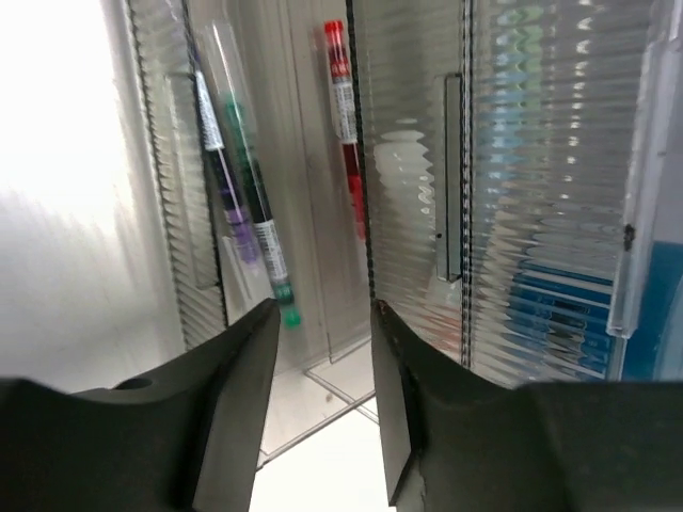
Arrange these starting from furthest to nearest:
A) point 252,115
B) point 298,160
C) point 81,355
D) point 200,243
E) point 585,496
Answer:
point 298,160
point 252,115
point 81,355
point 200,243
point 585,496

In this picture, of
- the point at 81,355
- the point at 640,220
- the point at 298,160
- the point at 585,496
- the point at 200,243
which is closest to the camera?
the point at 585,496

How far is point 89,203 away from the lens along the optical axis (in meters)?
0.162

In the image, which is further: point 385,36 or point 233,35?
point 233,35

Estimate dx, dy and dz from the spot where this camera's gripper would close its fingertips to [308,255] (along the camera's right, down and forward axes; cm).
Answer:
(-1.2, -2.0, 8.6)

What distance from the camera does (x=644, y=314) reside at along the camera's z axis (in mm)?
121

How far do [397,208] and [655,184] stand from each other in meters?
0.090

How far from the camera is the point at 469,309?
0.511 feet

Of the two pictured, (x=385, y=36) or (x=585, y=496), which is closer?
(x=585, y=496)

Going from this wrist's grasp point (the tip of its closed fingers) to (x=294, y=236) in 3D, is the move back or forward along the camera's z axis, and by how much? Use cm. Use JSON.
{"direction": "forward", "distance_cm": 7.7}

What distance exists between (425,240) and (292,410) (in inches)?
5.85

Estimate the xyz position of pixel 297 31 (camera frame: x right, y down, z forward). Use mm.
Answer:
(-22, -111, 200)

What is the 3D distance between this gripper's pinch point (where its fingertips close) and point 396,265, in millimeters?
44

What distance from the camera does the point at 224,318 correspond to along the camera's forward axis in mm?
152

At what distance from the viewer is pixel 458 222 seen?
0.147 meters

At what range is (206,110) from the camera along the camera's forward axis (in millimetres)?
170

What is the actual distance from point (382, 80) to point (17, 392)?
0.503 ft

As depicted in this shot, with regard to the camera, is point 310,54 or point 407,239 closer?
point 407,239

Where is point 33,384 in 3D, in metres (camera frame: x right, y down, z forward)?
(-0.026, 0.010, 0.035)

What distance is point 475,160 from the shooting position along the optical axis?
0.133 m

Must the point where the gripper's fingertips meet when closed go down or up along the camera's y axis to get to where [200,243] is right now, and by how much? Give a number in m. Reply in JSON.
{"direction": "up", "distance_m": 0.023}

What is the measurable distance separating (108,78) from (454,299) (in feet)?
0.513

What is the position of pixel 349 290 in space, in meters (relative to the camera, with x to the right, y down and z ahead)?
(0.005, 0.018, 0.260)

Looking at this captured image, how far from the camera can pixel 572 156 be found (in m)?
0.111

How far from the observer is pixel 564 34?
0.340 feet

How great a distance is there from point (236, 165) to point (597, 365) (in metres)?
0.157

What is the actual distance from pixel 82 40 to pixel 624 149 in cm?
17.8
